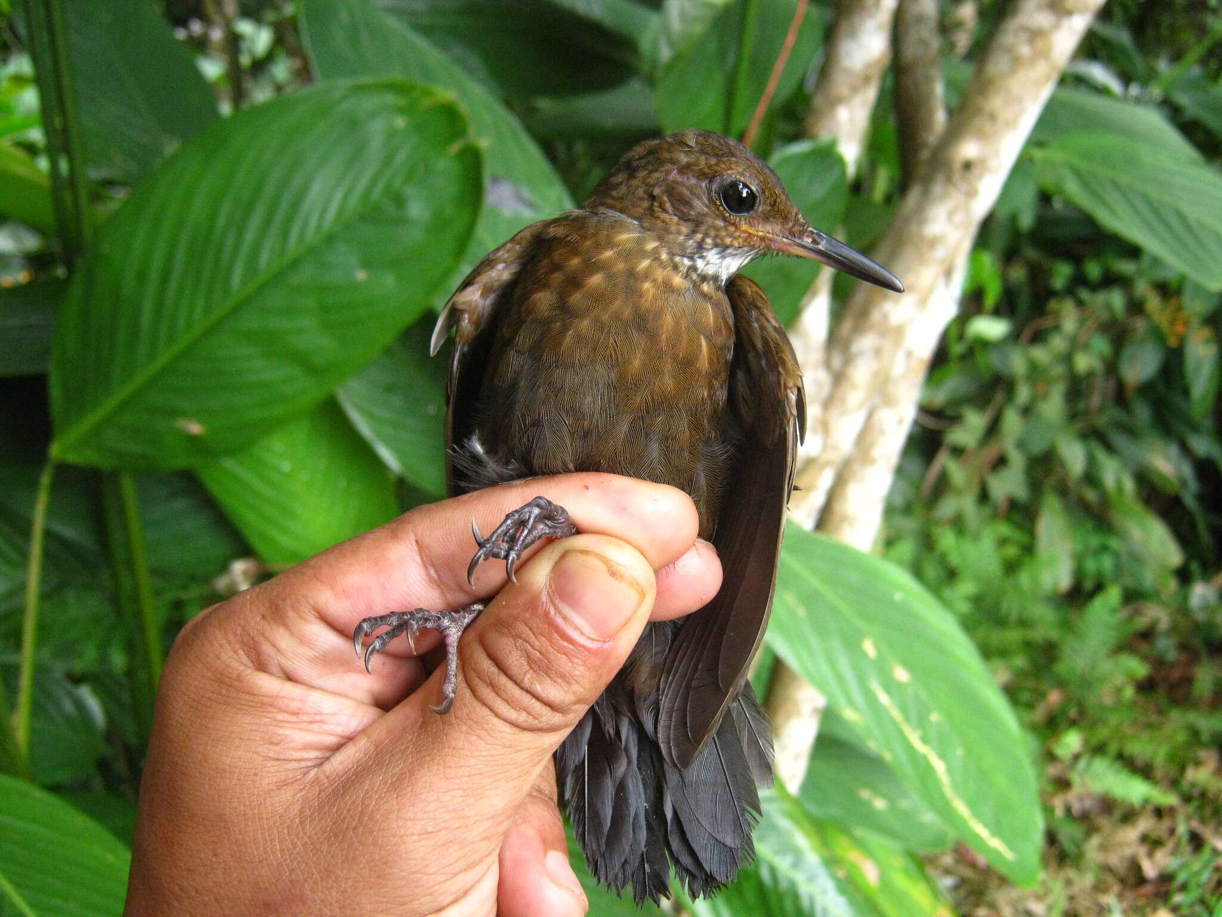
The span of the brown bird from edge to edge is 0.060 m.
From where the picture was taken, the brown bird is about 0.213 m away.
